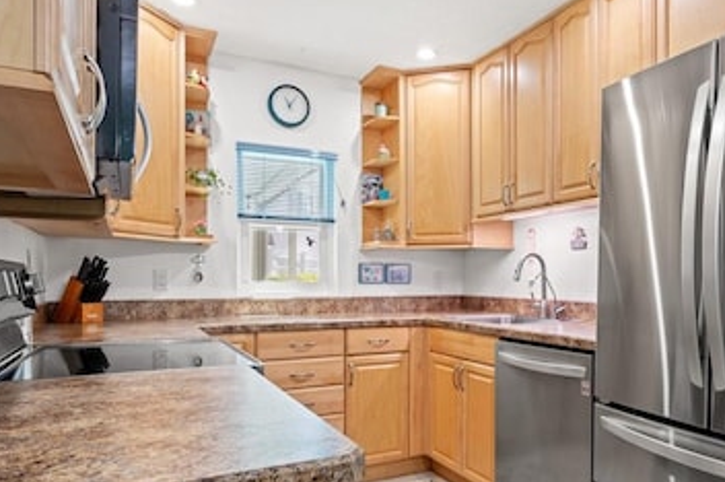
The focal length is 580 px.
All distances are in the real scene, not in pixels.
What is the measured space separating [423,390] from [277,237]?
1.29 m

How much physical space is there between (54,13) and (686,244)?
1475 mm

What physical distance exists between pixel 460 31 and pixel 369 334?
1672 mm

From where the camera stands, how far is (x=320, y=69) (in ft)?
12.3

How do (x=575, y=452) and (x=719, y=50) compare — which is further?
(x=575, y=452)

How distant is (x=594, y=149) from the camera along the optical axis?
2.48 metres

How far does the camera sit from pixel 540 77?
2.87 metres

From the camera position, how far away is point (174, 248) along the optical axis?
3.47 meters

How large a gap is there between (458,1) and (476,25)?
29 centimetres

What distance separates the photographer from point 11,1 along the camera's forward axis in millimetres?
684

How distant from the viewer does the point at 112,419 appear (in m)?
0.98

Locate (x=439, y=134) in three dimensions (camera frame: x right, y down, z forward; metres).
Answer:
(0.49, -0.64, 3.59)

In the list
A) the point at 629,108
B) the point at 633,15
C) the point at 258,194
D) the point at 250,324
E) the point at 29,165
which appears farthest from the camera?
the point at 258,194

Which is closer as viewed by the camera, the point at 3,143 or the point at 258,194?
the point at 3,143

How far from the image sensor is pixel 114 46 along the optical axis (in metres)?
1.33

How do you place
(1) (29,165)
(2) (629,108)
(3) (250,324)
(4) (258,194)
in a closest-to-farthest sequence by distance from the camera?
(1) (29,165), (2) (629,108), (3) (250,324), (4) (258,194)

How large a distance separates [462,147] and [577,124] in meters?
1.01

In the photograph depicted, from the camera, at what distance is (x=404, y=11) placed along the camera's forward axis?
9.47ft

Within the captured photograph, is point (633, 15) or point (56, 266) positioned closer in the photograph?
point (633, 15)

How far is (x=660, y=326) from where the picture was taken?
161 centimetres

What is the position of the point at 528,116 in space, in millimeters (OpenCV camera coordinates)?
(867, -640, 2967)

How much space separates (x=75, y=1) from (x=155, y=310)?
8.77 ft

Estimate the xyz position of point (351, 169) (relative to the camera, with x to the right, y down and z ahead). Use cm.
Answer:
(-5, -45, 387)
